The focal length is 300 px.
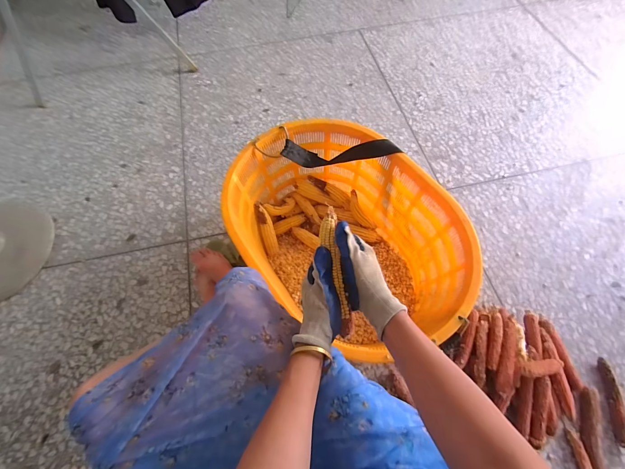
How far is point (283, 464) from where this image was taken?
0.308 m

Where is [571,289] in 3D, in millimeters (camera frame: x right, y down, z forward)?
(813, 172, 931)

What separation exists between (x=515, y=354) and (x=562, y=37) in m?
1.796

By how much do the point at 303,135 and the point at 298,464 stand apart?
753 millimetres

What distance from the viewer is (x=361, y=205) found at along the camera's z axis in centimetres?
98.8

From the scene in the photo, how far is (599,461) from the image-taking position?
2.399 ft

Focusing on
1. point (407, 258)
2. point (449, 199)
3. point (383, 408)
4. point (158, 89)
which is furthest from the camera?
point (158, 89)

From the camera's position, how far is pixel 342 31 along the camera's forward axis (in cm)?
161.1

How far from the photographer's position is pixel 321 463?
1.286 ft

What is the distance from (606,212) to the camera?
42.68 inches

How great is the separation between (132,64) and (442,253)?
1703 mm

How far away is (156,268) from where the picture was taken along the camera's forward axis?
977mm

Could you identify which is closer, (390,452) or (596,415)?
(390,452)

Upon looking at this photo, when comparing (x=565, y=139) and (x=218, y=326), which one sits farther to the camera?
(x=565, y=139)

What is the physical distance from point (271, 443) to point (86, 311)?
89.2 cm

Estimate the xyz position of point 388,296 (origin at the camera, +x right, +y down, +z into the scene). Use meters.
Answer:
(0.102, 0.083, 0.399)

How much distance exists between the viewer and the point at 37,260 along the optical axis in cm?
106.1

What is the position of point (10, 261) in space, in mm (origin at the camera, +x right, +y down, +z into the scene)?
(-1017, 90, 999)

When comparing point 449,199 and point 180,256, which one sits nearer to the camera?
point 449,199

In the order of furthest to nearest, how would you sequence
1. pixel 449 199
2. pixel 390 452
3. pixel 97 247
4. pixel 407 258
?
pixel 97 247 → pixel 407 258 → pixel 449 199 → pixel 390 452

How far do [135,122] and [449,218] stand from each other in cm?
132.6

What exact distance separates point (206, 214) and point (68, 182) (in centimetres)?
58.3

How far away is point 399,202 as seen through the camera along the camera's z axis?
84.2 centimetres
